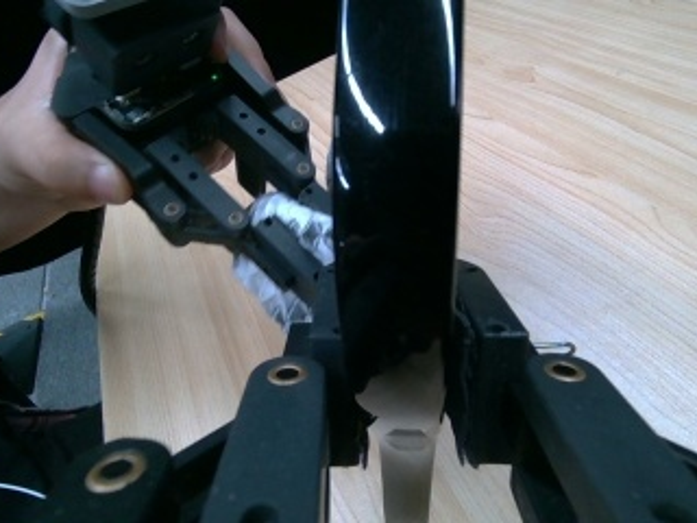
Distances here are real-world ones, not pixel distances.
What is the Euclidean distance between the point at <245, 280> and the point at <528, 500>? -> Close to 143 mm.
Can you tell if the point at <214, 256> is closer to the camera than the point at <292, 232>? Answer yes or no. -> no
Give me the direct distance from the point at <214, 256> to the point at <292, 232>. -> I get 221 mm.
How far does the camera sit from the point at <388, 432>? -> I'd estimate 80 mm.
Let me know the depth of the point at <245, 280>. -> 191 mm or so.
